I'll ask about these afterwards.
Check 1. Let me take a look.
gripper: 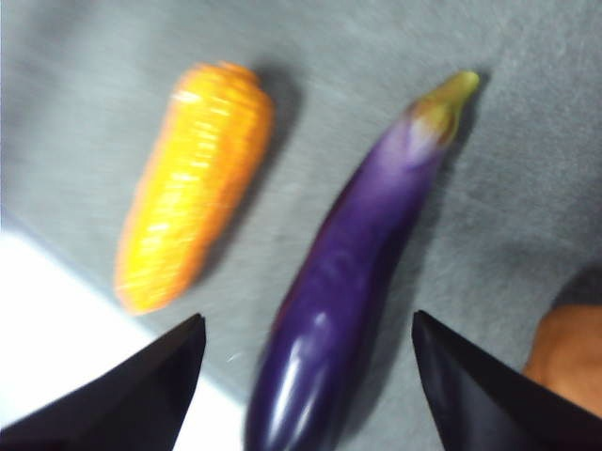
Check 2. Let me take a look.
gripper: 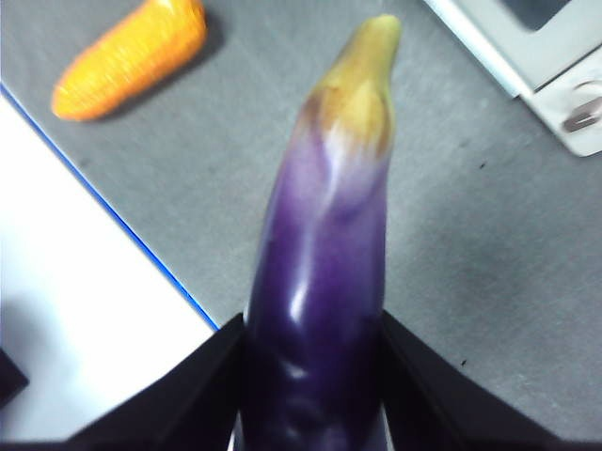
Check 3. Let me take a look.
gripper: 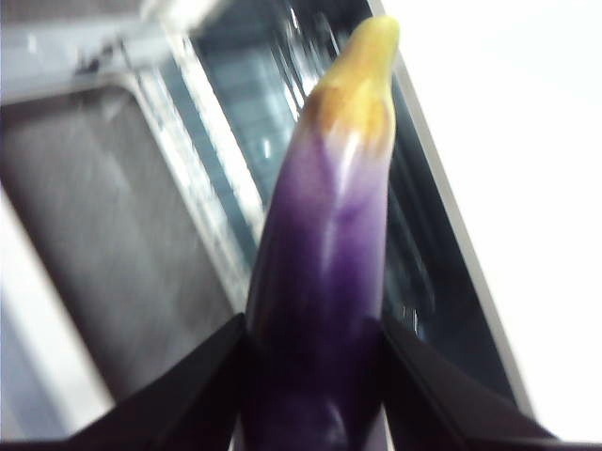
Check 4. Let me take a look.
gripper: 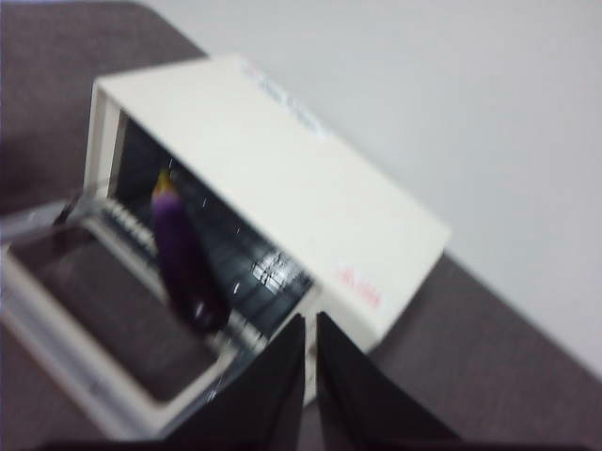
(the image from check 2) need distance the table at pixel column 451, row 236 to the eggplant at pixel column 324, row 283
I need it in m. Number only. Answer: 0.296
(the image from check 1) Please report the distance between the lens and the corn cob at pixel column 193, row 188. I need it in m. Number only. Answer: 0.204
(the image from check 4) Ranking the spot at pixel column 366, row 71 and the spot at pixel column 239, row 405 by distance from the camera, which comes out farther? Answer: spot at pixel column 366, row 71
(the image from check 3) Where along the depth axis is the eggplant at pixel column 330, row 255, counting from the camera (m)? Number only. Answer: 0.089
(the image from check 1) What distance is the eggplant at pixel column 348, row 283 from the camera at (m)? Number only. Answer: 0.170
